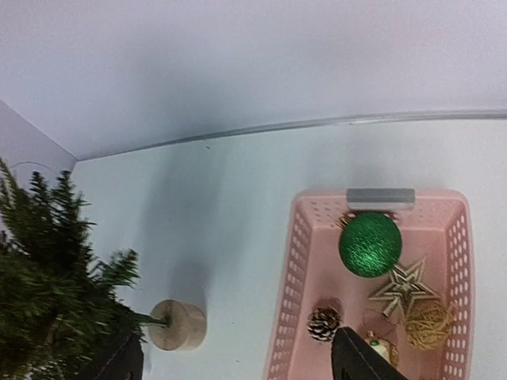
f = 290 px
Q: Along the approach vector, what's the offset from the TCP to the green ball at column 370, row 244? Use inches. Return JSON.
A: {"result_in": 6.8}
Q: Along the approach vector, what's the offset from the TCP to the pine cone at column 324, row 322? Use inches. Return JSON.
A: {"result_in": 5.7}
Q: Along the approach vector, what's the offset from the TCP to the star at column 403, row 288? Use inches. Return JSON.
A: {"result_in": 6.3}
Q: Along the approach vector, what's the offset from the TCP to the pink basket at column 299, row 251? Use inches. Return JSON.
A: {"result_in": 8.6}
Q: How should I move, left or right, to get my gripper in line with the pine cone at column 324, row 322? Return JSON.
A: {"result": "right"}
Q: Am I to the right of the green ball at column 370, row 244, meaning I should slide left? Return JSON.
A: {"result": false}
